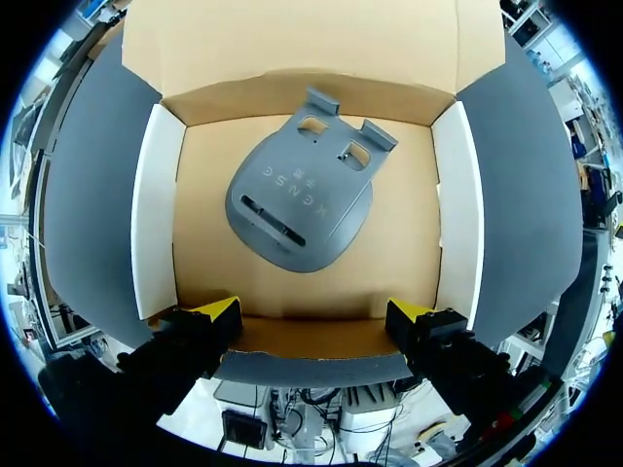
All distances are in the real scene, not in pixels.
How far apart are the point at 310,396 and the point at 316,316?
3.110ft

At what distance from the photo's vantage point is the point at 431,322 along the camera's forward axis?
0.06 meters

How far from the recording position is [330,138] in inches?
3.84

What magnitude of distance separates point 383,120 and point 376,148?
4.2cm

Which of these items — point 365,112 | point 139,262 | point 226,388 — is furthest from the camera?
point 226,388

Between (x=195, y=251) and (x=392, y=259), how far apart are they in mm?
125

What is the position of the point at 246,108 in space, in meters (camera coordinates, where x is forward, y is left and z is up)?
(0.111, 0.043, 0.077)

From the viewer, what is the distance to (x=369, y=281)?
0.386 feet

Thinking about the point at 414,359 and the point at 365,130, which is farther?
the point at 365,130

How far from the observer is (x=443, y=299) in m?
0.11

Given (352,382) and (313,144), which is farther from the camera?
(352,382)

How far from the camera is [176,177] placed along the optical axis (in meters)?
0.12

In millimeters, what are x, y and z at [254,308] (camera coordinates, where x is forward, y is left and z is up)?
(118, 37, -50)

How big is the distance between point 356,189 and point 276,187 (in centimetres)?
3.9

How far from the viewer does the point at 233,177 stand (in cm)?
11.2

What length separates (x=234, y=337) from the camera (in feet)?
0.29

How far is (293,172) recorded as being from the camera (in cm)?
9.7

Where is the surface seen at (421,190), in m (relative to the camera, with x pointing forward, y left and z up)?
(0.119, -0.070, 0.025)

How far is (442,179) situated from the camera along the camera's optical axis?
4.51 inches

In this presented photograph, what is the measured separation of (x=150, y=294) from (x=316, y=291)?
4.21 inches

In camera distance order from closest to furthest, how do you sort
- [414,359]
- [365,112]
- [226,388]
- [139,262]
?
[414,359] < [139,262] < [365,112] < [226,388]

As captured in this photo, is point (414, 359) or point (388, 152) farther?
point (388, 152)

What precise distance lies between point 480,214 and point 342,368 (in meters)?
0.13
